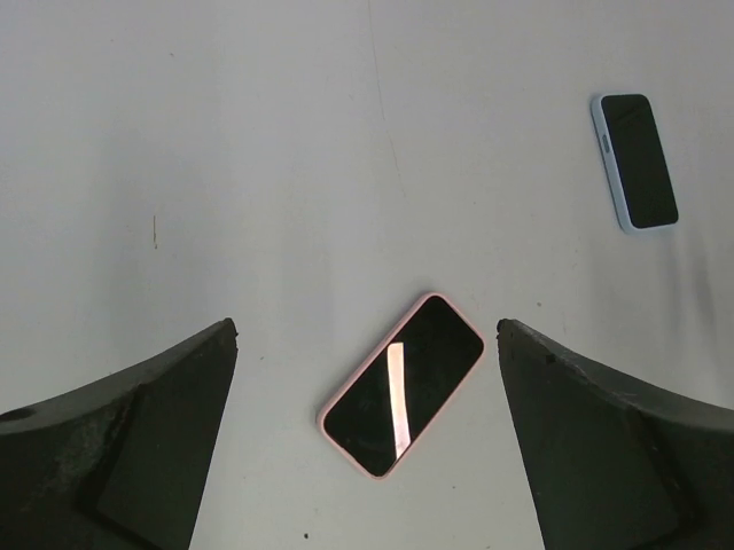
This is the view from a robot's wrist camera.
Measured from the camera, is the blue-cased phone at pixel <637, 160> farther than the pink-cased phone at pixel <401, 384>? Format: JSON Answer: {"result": true}
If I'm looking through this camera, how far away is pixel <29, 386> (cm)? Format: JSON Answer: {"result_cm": 29.9}
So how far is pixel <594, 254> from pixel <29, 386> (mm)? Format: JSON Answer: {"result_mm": 492}
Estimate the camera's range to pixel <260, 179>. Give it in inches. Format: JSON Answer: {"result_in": 14.5}
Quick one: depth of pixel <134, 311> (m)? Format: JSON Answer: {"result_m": 0.325}
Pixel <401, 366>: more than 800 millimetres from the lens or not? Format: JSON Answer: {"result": false}
